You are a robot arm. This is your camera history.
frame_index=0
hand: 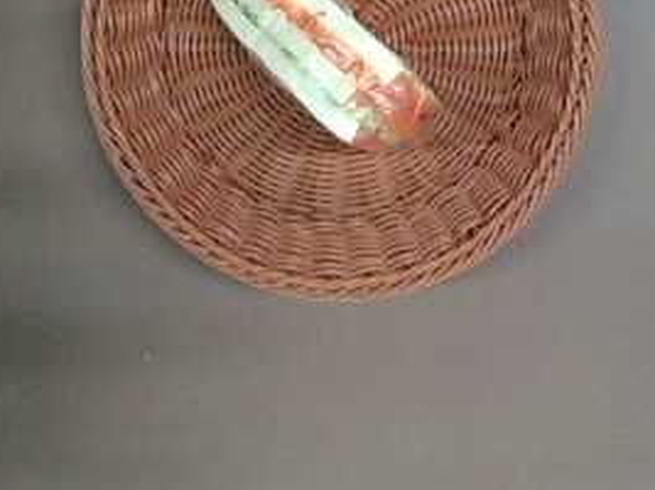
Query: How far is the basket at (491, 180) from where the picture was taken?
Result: Approximately 57.2cm.
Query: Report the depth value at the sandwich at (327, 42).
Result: It's about 48.2cm away.
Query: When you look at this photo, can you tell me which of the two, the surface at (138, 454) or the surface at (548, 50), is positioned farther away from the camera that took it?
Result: The farther one is the surface at (138, 454).
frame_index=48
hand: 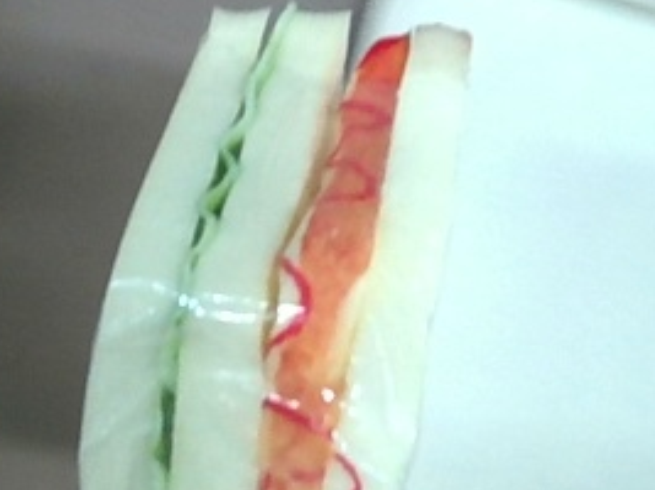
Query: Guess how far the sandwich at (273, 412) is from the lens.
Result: It's roughly 12.3cm from the lens.
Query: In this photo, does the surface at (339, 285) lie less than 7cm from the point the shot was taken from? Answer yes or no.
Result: No
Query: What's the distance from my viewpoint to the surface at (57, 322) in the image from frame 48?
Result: 37.1cm or so.
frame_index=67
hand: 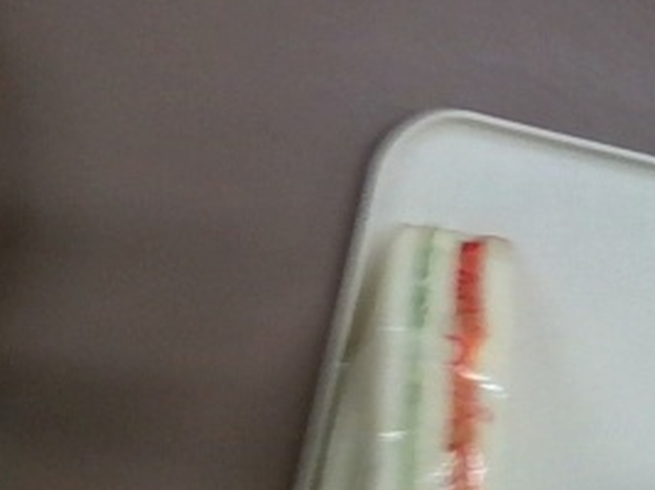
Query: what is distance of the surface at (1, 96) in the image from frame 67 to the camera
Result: It's about 38.1cm away.
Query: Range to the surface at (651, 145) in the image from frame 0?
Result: Roughly 59.3cm from the viewpoint.
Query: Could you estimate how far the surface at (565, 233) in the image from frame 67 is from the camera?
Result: Its depth is about 39.8cm.
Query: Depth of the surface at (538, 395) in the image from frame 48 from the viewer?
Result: 39.1cm or so.
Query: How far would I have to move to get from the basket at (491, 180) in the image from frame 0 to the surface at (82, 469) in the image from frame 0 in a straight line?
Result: Straight line: 34.2cm.
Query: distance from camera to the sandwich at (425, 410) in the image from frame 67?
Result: Close to 36.1cm.
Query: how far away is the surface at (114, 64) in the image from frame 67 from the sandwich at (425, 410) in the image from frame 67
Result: Approximately 18.3cm.
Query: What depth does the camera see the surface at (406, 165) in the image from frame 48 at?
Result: About 13.7cm from the camera.
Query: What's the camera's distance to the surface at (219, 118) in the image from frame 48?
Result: About 14.3cm.
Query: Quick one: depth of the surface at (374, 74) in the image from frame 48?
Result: It's 14.6cm away.
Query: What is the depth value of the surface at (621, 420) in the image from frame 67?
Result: The camera is 40.8cm from the surface at (621, 420) in the image from frame 67.
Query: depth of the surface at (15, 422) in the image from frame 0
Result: Estimated at 65.8cm.
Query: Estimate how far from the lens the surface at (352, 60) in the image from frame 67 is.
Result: It's about 38.7cm away.
